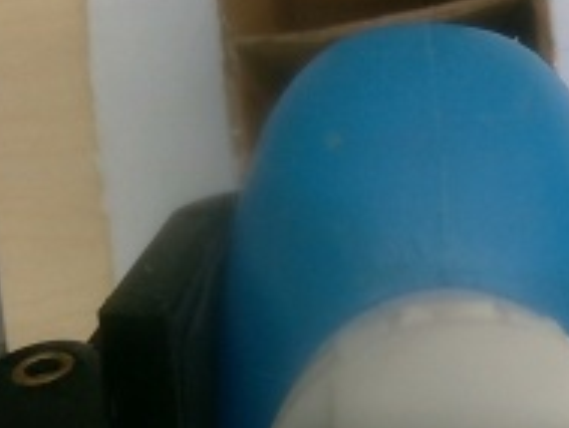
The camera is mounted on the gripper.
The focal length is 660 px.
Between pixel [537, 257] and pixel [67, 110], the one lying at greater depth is pixel [67, 110].
